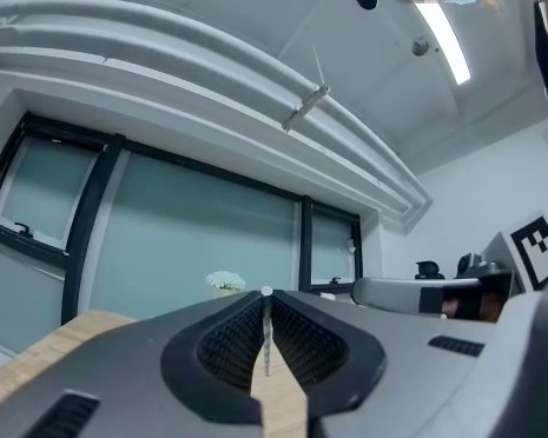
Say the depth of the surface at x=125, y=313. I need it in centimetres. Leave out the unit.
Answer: 81.7
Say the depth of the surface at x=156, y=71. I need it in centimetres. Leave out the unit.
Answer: 66.0
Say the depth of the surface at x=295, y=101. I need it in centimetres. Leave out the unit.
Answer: 99.5
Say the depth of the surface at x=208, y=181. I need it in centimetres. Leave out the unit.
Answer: 130.6
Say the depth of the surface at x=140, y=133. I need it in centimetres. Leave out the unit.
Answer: 89.6
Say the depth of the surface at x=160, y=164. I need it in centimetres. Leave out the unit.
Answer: 111.4
